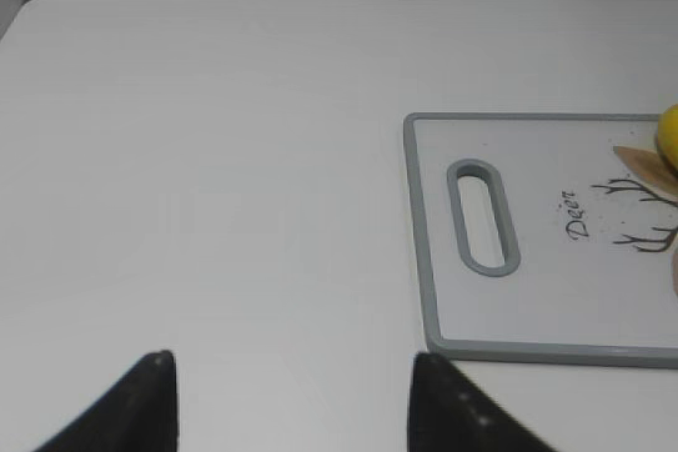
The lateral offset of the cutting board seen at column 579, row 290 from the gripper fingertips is 0.188 metres right.
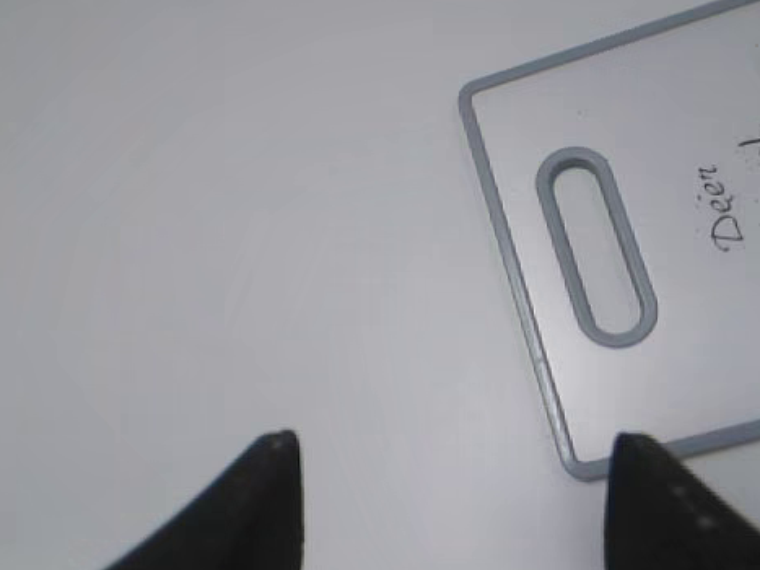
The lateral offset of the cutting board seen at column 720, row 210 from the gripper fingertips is 0.138 metres right.
